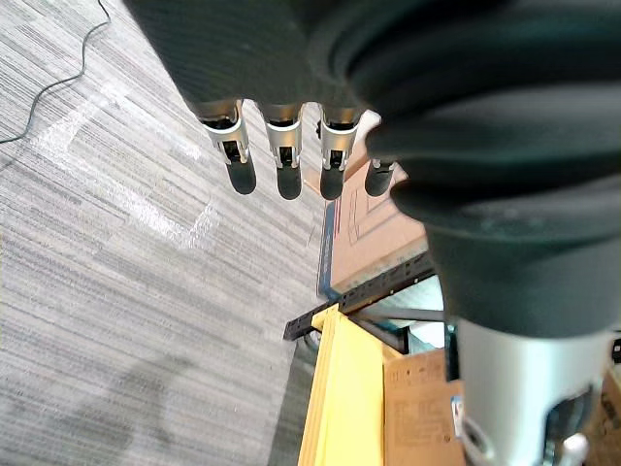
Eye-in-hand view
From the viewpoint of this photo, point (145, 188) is 726 millimeters away.
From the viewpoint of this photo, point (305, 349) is 798 millimeters away.
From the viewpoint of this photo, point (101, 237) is 599 millimeters away.
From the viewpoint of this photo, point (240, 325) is 702 millimeters away.
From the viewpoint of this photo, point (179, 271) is 671 millimeters away.
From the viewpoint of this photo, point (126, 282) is 587 millimeters away.
